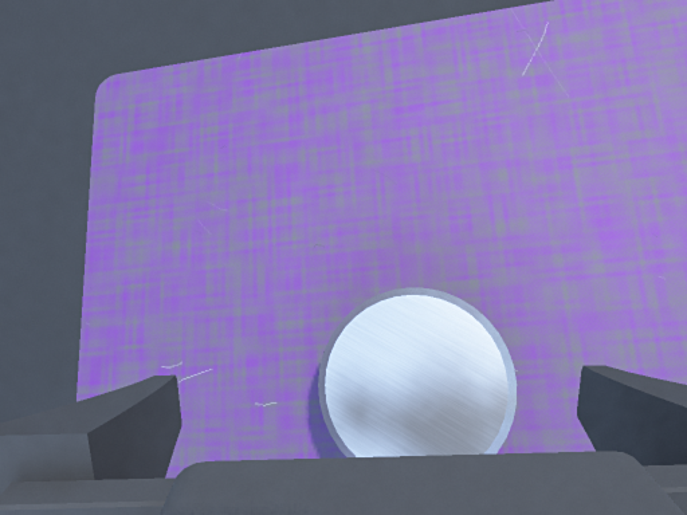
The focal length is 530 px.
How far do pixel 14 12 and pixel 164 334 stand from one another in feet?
0.84

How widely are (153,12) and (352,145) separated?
165mm

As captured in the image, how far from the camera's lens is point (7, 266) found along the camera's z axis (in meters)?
0.32

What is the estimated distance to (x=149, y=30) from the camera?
334 mm

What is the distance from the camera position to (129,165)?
0.32 metres

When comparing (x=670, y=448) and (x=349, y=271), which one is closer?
(x=670, y=448)

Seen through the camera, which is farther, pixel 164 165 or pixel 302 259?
pixel 164 165

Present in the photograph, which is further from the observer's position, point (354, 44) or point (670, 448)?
point (354, 44)

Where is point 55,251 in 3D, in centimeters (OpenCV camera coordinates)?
(-17.1, -0.4, 31.2)

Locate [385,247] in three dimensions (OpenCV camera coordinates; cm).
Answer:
(2.2, -0.5, 27.4)

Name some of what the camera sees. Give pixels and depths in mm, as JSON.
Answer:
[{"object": "can", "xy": [416, 378], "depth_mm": 223}]

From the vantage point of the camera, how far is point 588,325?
0.811 feet

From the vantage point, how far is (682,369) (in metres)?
0.24

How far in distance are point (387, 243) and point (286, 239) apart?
5.5 centimetres

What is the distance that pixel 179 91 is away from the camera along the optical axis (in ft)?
1.05

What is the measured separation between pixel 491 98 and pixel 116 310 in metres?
0.24

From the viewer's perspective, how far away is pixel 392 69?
29.6 cm

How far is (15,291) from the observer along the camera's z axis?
0.31 m
